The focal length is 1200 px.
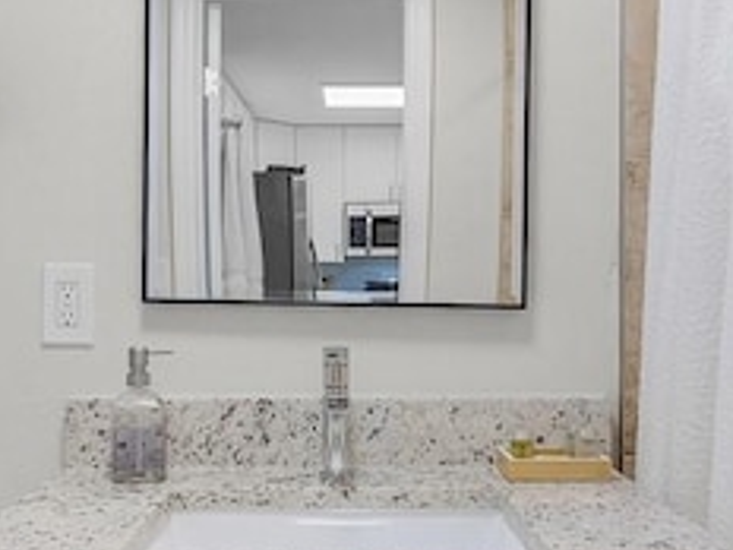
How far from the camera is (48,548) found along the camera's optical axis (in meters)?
1.27

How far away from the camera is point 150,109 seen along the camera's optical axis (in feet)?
5.93

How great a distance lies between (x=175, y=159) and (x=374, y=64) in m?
0.33

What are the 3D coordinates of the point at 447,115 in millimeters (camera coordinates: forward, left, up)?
(1813, -120, 239)

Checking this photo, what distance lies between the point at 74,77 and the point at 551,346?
2.74 feet

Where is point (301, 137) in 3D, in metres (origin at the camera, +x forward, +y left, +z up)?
(1.80, 0.10, 0.21)

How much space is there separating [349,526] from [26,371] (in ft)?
1.92

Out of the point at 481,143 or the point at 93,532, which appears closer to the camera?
the point at 93,532

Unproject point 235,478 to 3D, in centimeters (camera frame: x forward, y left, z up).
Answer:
(171, 19, -29)

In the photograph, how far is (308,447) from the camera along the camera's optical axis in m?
1.80

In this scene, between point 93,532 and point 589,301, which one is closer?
point 93,532

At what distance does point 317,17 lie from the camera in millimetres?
1803

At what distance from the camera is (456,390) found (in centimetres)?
184

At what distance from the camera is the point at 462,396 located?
72.1 inches

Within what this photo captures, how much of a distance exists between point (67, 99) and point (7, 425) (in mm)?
506

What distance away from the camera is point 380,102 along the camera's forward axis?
71.2 inches

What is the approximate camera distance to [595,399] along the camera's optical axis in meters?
1.82

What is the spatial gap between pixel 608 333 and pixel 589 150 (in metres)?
0.28

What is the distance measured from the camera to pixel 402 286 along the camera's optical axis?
1.82 metres

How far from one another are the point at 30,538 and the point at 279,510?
37cm

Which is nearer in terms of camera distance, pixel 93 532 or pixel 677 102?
pixel 93 532
